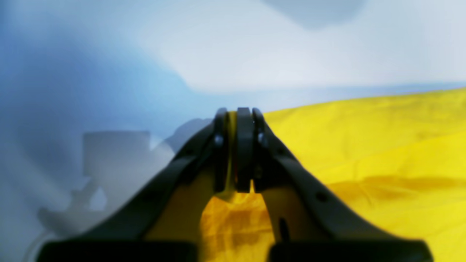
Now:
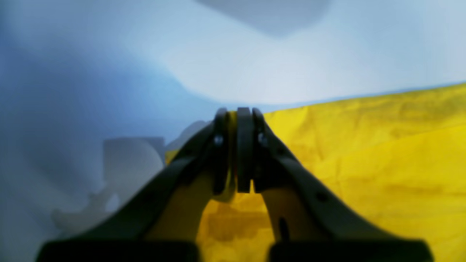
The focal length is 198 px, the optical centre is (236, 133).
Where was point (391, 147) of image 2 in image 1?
[409, 152]
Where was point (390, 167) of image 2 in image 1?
[405, 172]
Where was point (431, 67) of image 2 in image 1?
[451, 79]
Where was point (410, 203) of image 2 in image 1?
[421, 209]
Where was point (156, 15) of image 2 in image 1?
out of view
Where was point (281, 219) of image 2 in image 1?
on the gripper
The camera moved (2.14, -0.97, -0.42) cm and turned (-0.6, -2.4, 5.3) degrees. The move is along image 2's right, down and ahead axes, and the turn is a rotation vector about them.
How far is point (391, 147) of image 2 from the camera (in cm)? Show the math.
Same point in image 1: (409, 152)
Lens distortion: small
Without the rotation = (409, 152) rotated by (0.6, 2.4, -5.3) degrees = (425, 134)
Disparity in x = 425 - 391 = 34 px
Pixels from centre = 425 - 236 = 189 px
Depth = (focal length · move right - pixels from centre · move ahead) / disparity = (198 · 2.14 - 189 · (-0.42)) / 34 = (423.72 - (-79.38)) / 34 = 503.1 / 34 = 14.8 cm
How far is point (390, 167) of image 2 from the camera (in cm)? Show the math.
Same point in image 1: (405, 172)
Lens distortion: small
Without the rotation = (405, 172) rotated by (0.6, 2.4, -5.3) degrees = (423, 155)
Disparity in x = 423 - 390 = 33 px
Pixels from centre = 423 - 236 = 187 px
Depth = (focal length · move right - pixels from centre · move ahead) / disparity = (198 · 2.14 - 187 · (-0.42)) / 33 = (423.72 - (-78.54)) / 33 = 502.26 / 33 = 15.2 cm
